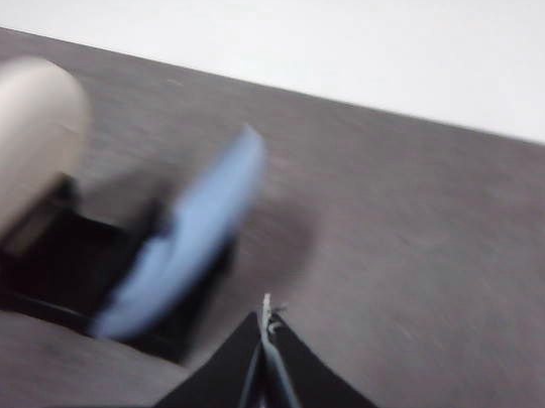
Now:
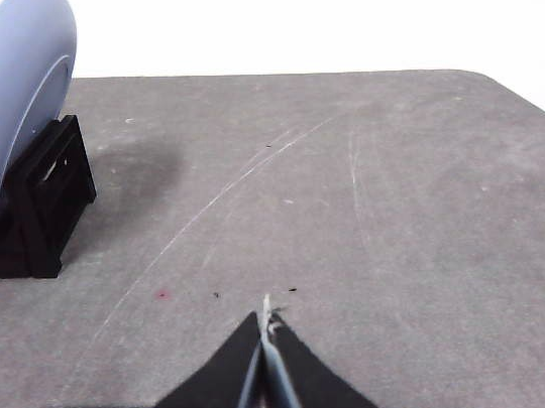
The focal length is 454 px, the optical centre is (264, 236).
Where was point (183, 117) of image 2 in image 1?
[331, 174]
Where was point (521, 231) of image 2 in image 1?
out of view
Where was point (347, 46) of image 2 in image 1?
[528, 118]
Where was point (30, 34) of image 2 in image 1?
[229, 220]
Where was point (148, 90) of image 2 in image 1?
[305, 121]
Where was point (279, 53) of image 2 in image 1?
[449, 107]
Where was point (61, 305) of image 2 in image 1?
hidden
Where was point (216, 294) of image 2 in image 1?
out of view
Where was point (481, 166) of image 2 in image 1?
out of view
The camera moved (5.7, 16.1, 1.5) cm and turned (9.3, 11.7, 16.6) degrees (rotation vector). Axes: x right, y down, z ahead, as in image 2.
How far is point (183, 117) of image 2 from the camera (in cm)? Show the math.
Match in image 1: (331, 174)
Lens distortion: small
Corrected for the turn = (331, 174) rotated by (-9.3, -11.7, -16.6) degrees = (229, 245)
Parallax in y = 245 - 117 = 128 px
Pixels from centre = 245 - 236 = 9 px
Depth = (focal length * move down - pixels from centre * move ahead) / parallax = (454 * 16.1 - 9 * 1.5) / 128 = (7309.4 - 13.5) / 128 = 7295.9 / 128 = 57.0 cm
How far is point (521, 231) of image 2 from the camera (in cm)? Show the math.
Match in image 1: out of view, so can't triangulate
Depth by eye ~ 36.5 cm
